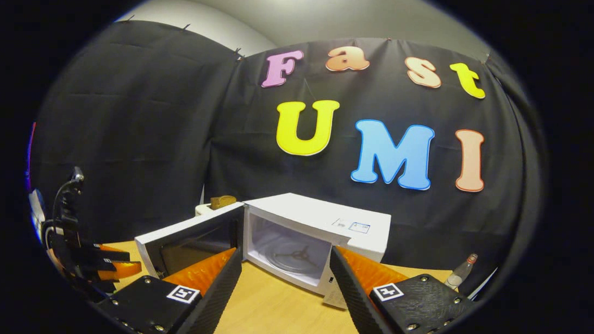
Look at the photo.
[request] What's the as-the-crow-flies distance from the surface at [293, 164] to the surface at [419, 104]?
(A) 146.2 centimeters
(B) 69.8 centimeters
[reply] (B) 69.8 centimeters
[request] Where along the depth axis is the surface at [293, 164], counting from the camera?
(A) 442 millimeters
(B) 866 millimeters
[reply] (B) 866 millimeters
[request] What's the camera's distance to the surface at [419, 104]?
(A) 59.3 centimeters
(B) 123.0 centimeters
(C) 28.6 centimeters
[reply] (A) 59.3 centimeters
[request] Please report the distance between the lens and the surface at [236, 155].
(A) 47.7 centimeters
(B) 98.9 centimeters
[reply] (B) 98.9 centimeters
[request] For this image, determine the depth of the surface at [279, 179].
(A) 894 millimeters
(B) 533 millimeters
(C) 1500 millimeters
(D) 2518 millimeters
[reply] (A) 894 millimeters
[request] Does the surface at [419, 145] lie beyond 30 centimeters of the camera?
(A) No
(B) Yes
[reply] (B) Yes
